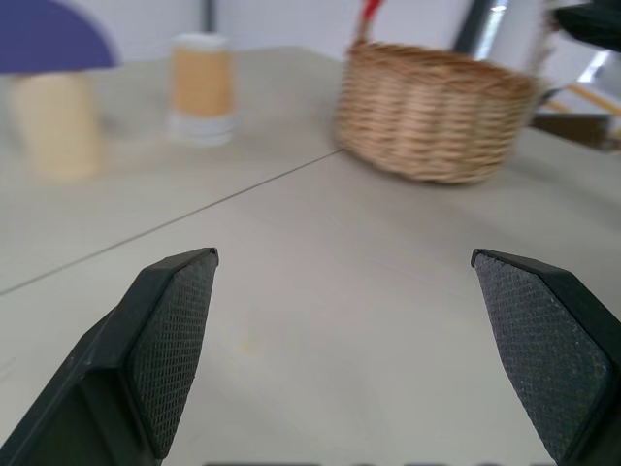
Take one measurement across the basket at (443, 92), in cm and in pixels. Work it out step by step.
True size ~ 20.0 cm
Endpoints: (341, 92), (540, 92)
Size in pixels = 540 - 341 = 199 px
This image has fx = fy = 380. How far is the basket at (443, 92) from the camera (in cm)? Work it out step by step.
Depth = focal length * true size / size in pixels = 380 * 20.0 / 199 = 38.2 cm
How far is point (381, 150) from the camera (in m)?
0.387
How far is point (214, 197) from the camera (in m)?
0.338
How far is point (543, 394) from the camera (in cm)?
7.3
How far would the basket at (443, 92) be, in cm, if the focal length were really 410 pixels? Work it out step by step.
Depth = focal length * true size / size in pixels = 410 * 20.0 / 199 = 41.2 cm
